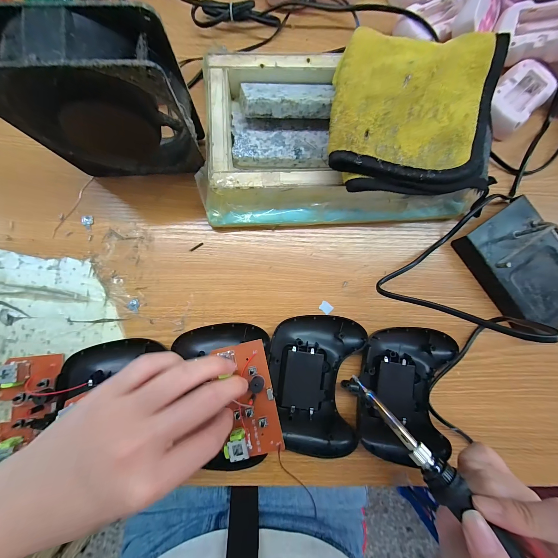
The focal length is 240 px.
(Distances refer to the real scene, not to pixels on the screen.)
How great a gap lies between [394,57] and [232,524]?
46.1 centimetres

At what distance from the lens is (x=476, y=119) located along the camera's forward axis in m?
0.209

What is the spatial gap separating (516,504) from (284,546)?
0.229 meters

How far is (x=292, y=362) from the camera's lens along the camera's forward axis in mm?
224

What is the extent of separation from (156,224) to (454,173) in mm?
282

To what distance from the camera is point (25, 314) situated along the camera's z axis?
226 millimetres

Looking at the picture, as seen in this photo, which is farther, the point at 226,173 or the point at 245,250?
the point at 245,250

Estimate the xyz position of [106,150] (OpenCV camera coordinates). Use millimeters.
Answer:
(-156, -116, 214)

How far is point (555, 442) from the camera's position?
24.2cm

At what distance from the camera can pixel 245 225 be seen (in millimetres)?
241

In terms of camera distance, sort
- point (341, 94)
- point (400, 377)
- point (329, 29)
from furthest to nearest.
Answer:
1. point (329, 29)
2. point (400, 377)
3. point (341, 94)

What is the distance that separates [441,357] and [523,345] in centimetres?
10.7

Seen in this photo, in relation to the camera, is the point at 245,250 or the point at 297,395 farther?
the point at 245,250

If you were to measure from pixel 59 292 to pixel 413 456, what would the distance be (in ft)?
1.082

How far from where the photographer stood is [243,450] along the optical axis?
19.0 centimetres

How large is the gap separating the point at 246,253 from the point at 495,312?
272 mm

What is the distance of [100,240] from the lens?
9.41 inches

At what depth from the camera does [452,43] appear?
19.9 cm

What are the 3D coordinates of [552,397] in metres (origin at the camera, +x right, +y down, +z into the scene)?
(0.288, 0.125, 0.250)

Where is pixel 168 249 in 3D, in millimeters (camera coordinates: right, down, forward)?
(-113, -30, 242)

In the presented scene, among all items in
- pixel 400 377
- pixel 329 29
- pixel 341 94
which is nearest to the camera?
pixel 341 94

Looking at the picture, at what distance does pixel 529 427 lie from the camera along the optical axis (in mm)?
244
